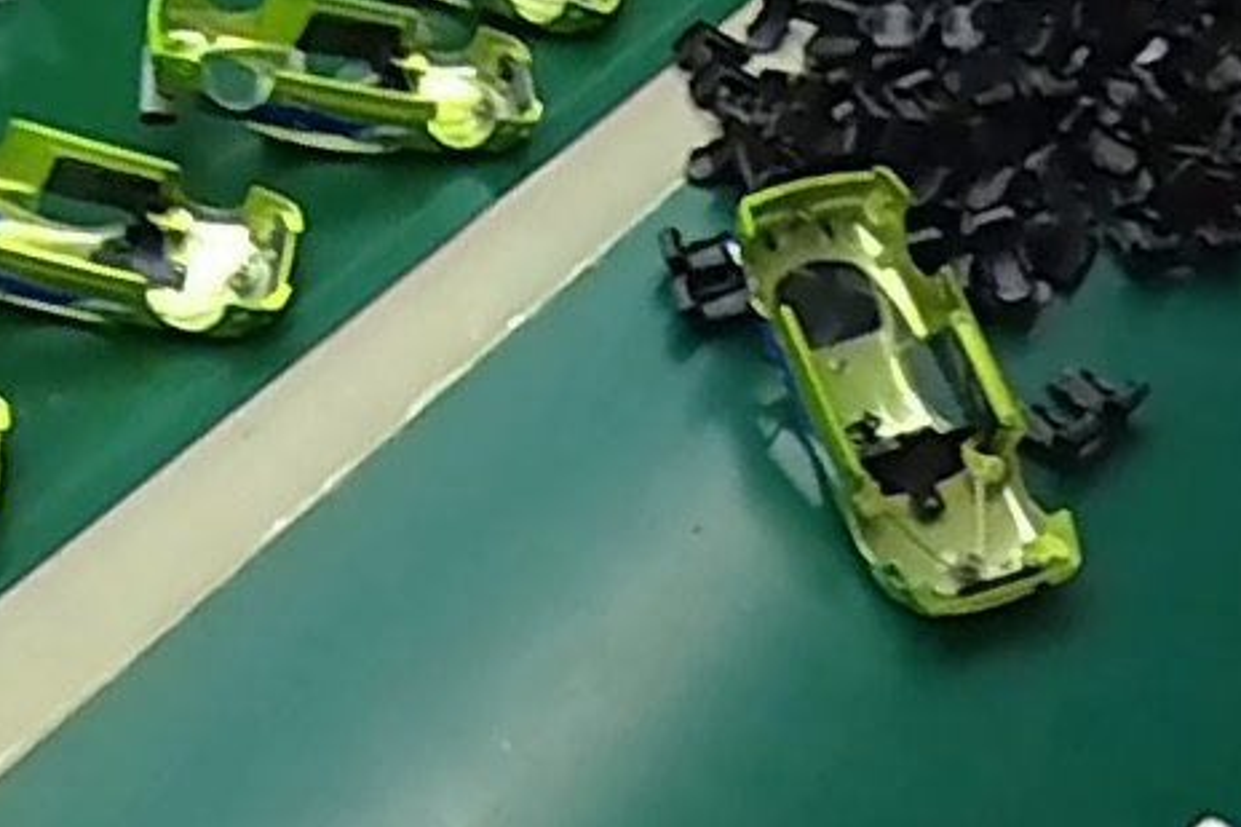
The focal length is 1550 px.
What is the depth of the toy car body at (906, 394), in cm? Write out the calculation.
Endpoints: (795, 182), (1000, 608)
Physical size: about 13.4 cm
Size in the image = sqrt((1000 - 795)^2 + (608 - 182)^2) = 473 px
Distance = focal length * physical size / size in the image = 1550 * 13.4 / 473 = 43.9 cm
